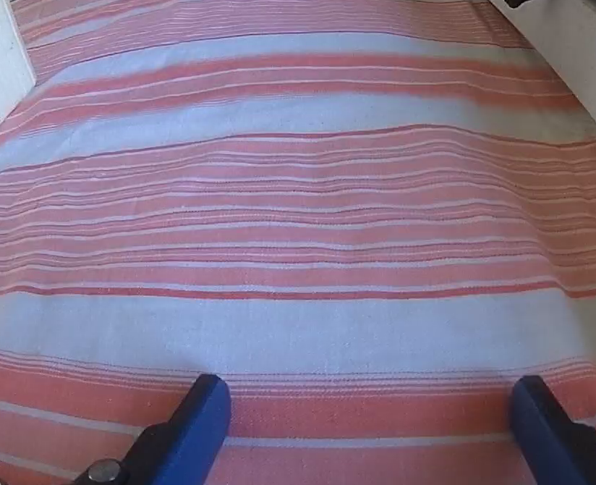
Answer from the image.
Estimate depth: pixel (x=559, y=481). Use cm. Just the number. 6.6
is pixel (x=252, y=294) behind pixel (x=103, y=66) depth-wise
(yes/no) no
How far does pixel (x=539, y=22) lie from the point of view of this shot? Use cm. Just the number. 19.8
